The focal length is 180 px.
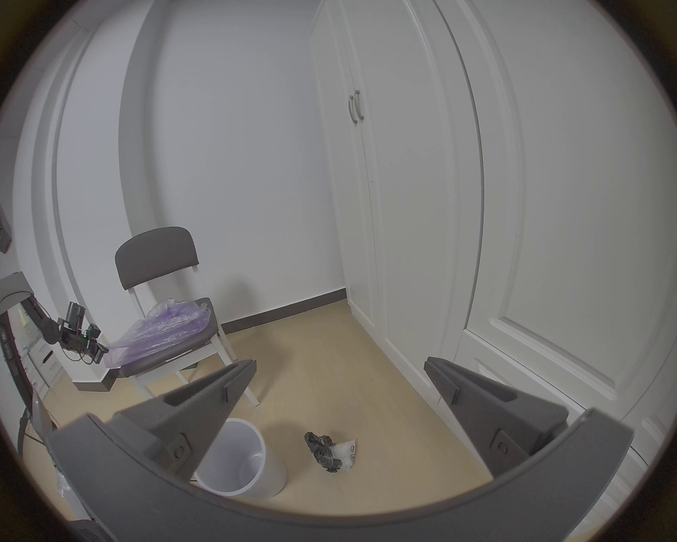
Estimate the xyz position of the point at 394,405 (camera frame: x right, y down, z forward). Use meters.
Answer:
(0.223, 0.528, 0.605)

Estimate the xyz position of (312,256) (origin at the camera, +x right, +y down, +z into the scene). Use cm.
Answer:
(-16.9, -10.4, 121.4)

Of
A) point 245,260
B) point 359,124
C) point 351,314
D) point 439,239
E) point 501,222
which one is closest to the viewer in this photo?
point 501,222

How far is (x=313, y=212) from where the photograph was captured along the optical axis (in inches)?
44.30

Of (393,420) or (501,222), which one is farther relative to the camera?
(393,420)

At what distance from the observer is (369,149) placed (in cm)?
51.7

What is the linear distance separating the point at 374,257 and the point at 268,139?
36.32 inches

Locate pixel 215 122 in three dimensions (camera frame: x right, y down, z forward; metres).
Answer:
(-0.706, -0.858, 0.743)

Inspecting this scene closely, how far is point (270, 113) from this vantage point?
2.736 feet

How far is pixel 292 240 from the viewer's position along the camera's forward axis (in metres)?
1.13

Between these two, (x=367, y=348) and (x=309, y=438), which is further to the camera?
(x=367, y=348)

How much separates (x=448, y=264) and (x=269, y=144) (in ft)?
3.65

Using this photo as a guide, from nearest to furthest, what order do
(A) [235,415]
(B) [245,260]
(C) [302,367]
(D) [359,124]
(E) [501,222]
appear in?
(E) [501,222], (D) [359,124], (A) [235,415], (C) [302,367], (B) [245,260]

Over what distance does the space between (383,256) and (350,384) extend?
1.881 ft

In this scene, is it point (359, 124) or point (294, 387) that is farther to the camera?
point (294, 387)

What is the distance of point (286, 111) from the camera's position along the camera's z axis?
86.0cm

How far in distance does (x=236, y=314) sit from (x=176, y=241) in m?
0.66

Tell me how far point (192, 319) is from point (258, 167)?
0.88 meters

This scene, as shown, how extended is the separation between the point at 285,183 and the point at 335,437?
1.27 meters

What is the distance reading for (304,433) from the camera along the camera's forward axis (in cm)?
53.5

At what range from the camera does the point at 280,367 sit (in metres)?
0.86

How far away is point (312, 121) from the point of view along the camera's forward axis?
934mm

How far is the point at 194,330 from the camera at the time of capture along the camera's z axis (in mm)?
467
